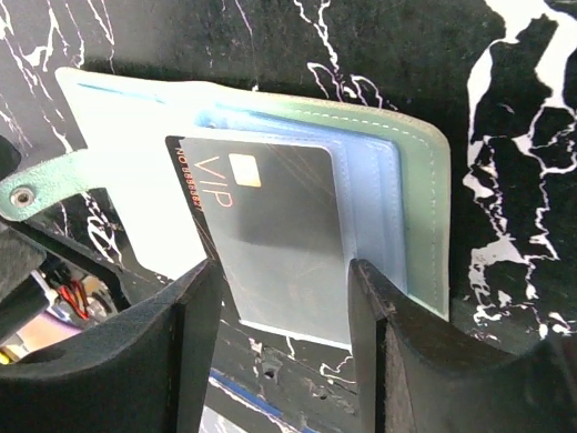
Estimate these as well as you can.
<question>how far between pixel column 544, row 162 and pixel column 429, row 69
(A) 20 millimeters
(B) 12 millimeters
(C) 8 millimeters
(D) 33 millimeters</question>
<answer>(D) 33 millimeters</answer>
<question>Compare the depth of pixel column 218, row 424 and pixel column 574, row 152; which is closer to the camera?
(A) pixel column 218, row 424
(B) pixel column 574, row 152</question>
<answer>(B) pixel column 574, row 152</answer>
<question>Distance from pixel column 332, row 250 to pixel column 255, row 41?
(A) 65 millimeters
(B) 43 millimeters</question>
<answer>(A) 65 millimeters</answer>
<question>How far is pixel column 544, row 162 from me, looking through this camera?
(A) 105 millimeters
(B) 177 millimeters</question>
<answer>(A) 105 millimeters</answer>
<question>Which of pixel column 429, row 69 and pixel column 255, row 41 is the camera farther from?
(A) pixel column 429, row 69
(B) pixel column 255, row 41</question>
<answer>(B) pixel column 255, row 41</answer>
